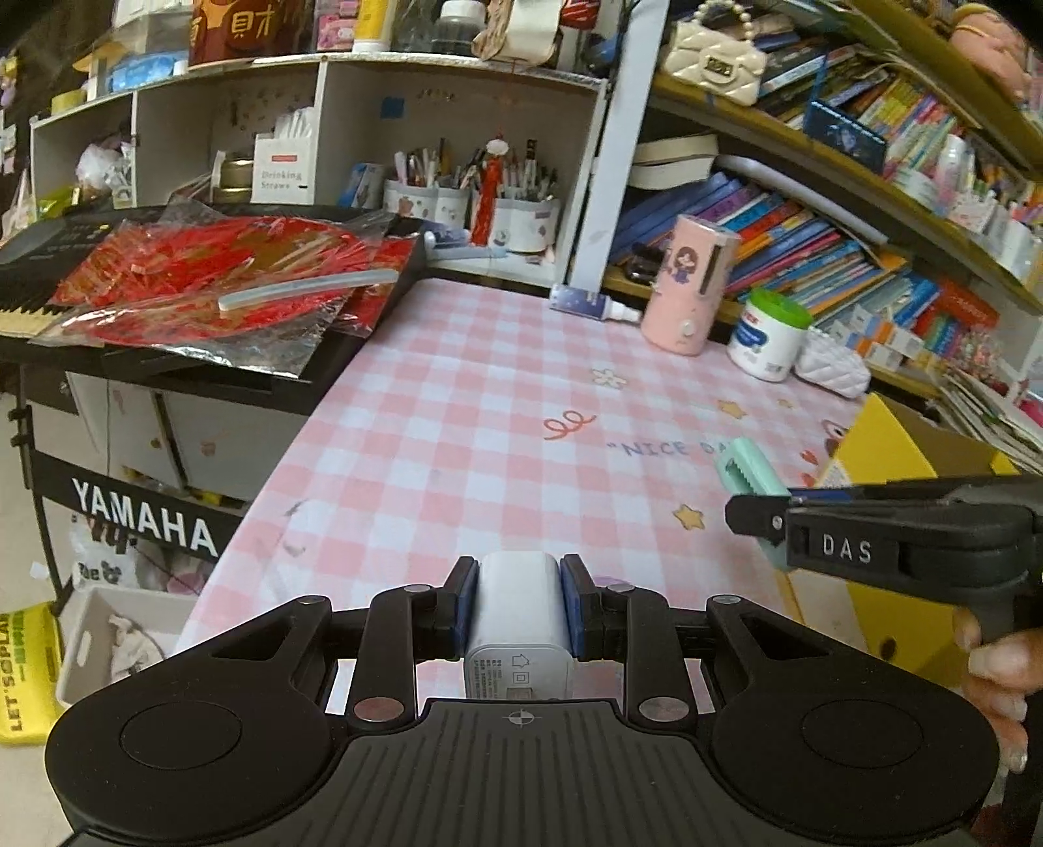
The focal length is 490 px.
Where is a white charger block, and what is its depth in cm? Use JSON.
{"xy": [520, 619], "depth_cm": 10.8}
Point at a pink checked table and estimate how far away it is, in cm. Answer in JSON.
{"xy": [457, 417], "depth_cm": 39.2}
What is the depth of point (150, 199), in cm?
61.7
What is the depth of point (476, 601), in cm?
11.7
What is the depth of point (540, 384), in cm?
45.8
